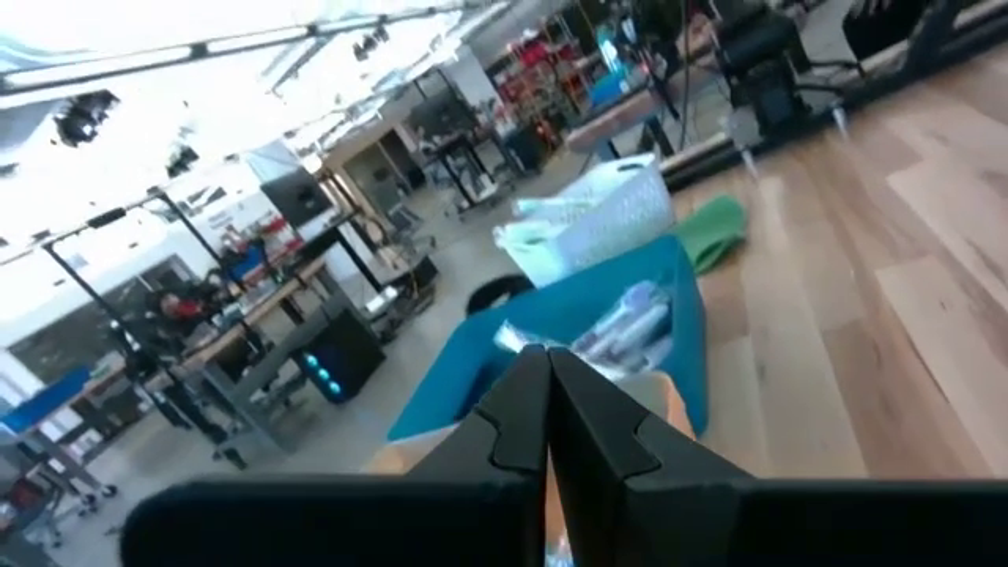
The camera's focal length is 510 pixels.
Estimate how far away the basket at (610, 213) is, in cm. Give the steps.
Actual span: about 20.5 cm
Opposite edges: (507, 252), (664, 186)
Span in pixels = sqrt((664 - 507)^2 + (252 - 186)^2) = 170 px
Distance = focal length * actual span / span in pixels = 510 * 20.5 / 170 = 61.5 cm
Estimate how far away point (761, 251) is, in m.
0.466
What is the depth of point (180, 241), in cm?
429.2
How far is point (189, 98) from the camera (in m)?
4.406
